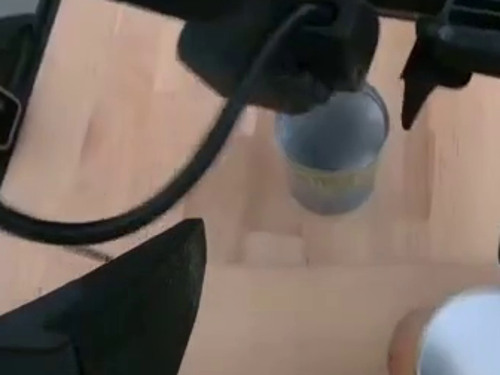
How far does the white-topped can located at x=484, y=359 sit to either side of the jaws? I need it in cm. 6.1 right
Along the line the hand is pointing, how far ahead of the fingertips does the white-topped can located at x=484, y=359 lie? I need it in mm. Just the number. 64
